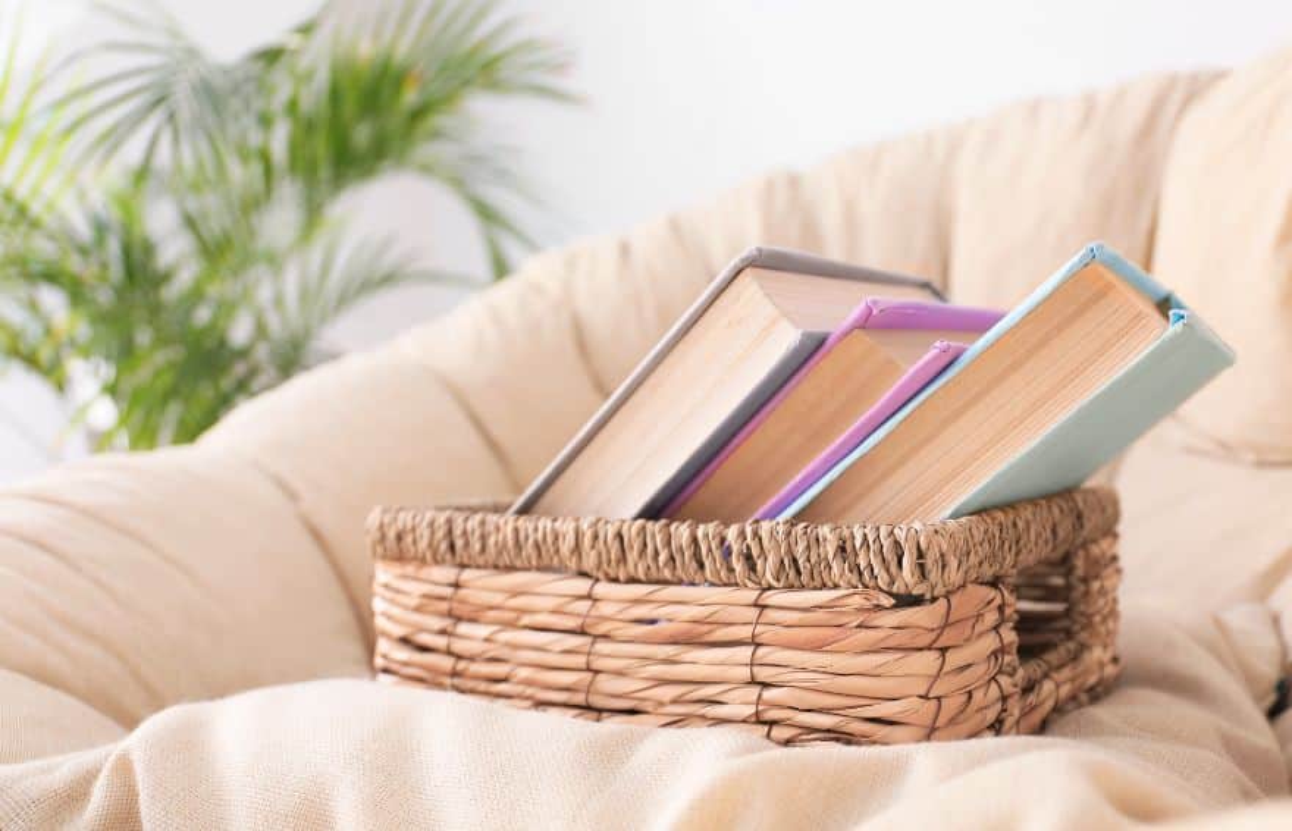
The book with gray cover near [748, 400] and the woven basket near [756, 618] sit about 0.077m from each other.
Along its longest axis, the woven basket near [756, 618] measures 0.249m.
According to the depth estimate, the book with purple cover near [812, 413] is 0.731m from the camera.
